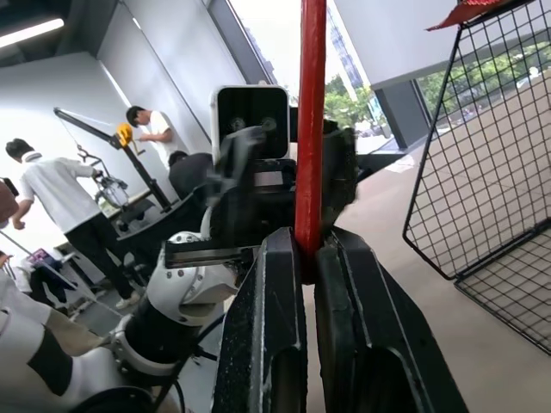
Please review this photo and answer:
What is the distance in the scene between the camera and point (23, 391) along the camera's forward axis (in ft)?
0.79

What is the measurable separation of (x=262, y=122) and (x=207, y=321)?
182 millimetres

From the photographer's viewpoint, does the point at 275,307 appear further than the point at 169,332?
No

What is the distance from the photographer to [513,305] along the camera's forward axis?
250 mm

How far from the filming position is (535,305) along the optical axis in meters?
0.24

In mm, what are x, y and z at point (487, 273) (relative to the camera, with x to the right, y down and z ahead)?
(186, 57, 286)

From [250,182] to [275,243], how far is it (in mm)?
80

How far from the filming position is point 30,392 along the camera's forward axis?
245mm

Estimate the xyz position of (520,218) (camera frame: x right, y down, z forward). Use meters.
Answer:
(0.239, 0.011, 0.320)

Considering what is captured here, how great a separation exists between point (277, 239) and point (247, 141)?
8.5cm

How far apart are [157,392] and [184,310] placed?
0.310 ft

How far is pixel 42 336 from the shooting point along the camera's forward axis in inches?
10.50

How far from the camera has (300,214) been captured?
84 millimetres

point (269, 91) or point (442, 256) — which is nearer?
point (269, 91)

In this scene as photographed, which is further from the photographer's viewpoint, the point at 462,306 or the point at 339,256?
the point at 462,306

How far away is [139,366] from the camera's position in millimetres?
280

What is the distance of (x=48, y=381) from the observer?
0.838ft

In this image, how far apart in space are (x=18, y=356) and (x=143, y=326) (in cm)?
8.6

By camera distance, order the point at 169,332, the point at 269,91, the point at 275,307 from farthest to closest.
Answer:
the point at 169,332 → the point at 269,91 → the point at 275,307

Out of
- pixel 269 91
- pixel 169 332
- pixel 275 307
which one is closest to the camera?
pixel 275 307

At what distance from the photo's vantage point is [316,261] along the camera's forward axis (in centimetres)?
8.2

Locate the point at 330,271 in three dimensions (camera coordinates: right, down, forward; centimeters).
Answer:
(1.3, 1.4, 7.3)

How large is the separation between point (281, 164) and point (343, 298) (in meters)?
0.12
